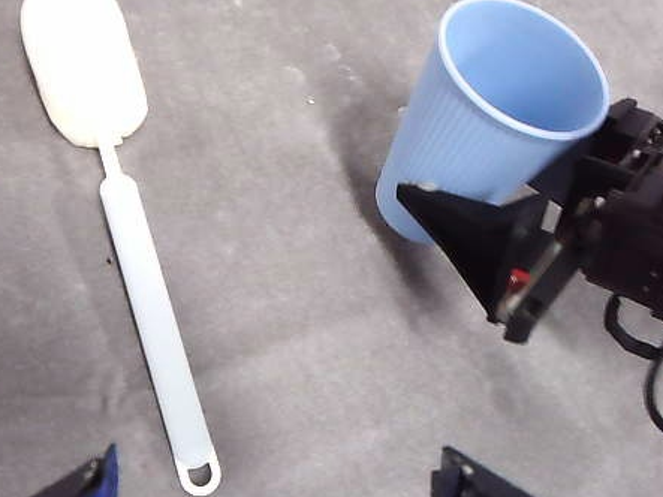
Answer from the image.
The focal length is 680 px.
(1) Is the handle located at (168, 364) sitting left or right of the cup located at (511, 90) in the photo? Answer in JSON.
Solution: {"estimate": "left"}
(2) Given the handle located at (168, 364), is the cup located at (511, 90) down or up from it in the picture? Answer in JSON.
Solution: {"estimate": "up"}
(3) Would advancing the gripper 10 cm along its pointing direction carry the fingertips beyond the point level with the handle located at (168, 364)? Answer in JSON.
Solution: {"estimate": false}
